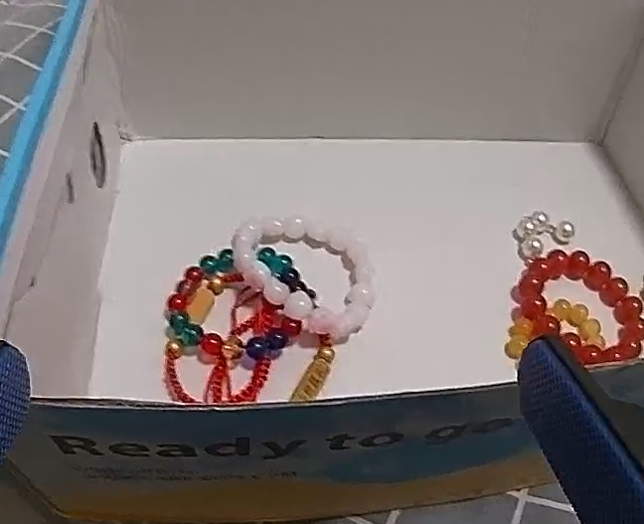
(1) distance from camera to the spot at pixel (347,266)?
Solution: 308 millimetres
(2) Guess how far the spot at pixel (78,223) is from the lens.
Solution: 240 millimetres
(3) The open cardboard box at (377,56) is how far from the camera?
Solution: 329 millimetres
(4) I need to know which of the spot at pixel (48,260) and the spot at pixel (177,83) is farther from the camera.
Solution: the spot at pixel (177,83)
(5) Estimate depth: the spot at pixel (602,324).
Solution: 299 millimetres
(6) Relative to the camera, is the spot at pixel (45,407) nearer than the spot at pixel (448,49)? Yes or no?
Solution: yes
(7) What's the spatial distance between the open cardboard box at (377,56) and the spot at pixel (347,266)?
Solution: 121 millimetres
